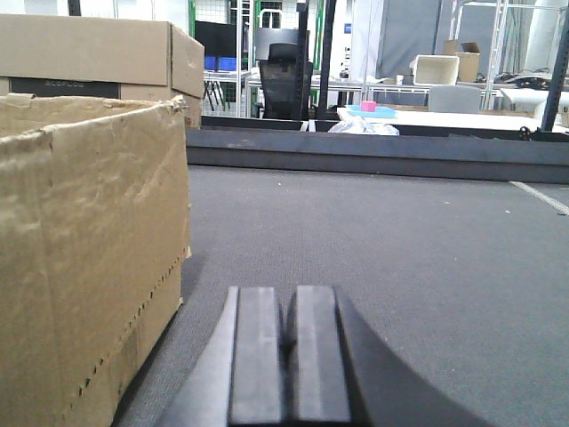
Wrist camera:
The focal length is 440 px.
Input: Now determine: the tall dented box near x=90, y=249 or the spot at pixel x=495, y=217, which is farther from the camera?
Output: The spot at pixel x=495, y=217.
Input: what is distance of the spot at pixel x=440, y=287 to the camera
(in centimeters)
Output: About 49.6 cm.
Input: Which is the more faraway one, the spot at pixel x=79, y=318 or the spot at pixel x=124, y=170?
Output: The spot at pixel x=124, y=170.
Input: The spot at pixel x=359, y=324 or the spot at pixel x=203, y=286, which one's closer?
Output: The spot at pixel x=359, y=324.
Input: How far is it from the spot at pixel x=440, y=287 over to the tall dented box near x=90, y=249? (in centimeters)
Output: About 39.2 cm.
